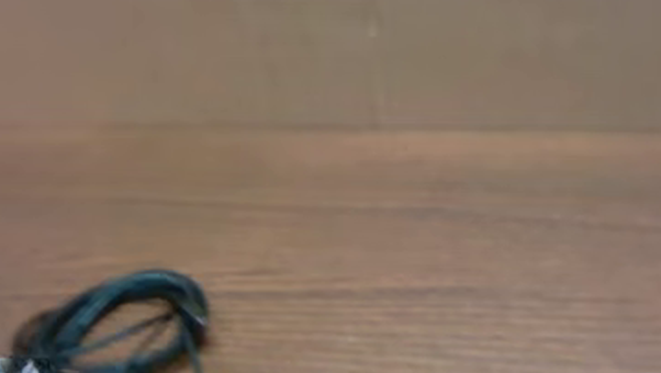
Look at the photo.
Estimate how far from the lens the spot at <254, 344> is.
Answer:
0.413 m.
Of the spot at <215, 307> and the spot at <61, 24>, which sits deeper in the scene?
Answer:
The spot at <61, 24>.
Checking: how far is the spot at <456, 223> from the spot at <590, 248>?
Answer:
0.107 m.
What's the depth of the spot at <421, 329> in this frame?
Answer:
0.404 m.
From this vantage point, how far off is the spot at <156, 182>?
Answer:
0.636 m.
